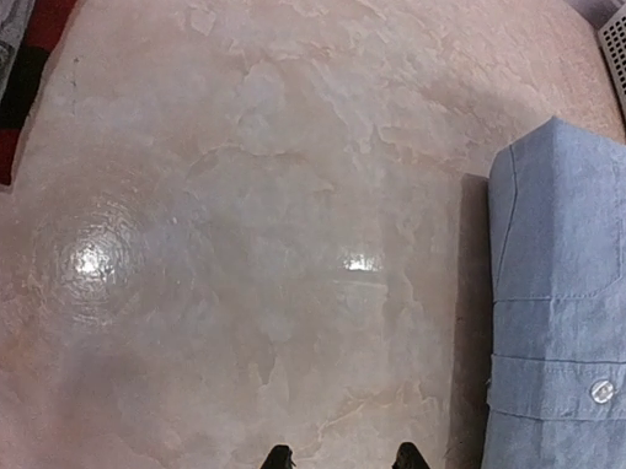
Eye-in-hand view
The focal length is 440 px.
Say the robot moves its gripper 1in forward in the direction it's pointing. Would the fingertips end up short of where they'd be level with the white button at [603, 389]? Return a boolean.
True
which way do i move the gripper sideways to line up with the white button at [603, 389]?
Right
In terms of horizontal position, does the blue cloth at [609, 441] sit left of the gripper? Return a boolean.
False
